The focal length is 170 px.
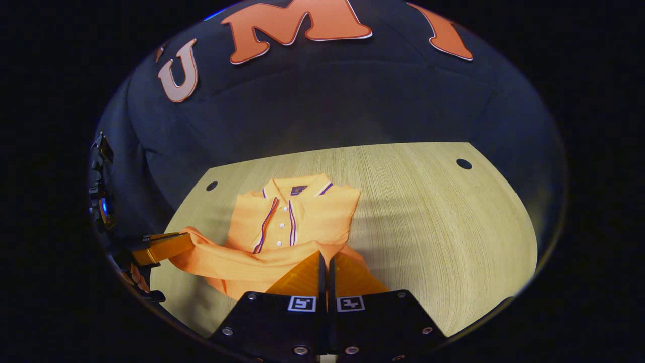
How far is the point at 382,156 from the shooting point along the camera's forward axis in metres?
0.422

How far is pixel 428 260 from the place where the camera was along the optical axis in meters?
0.186

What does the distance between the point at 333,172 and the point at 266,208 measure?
7.53 inches

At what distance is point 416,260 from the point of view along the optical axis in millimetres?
193

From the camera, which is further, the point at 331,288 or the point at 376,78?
the point at 376,78

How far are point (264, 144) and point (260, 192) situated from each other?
8.26 inches

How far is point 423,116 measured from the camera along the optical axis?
366 mm

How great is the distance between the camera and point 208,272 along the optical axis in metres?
0.167

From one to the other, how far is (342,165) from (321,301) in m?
0.382

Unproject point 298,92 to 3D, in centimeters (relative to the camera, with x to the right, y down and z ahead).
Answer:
(-6.4, -27.6, 35.4)

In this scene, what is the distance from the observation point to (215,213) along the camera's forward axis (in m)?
0.358

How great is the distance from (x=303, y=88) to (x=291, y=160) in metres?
0.253

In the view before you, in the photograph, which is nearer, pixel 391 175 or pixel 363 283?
pixel 363 283

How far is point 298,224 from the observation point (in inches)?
11.13

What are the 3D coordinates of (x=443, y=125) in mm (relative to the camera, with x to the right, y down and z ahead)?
(380, -217, 373)

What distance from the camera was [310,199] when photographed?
0.333m

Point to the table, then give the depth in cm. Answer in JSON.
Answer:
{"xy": [443, 227], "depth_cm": 22.1}

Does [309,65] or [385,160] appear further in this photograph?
[385,160]
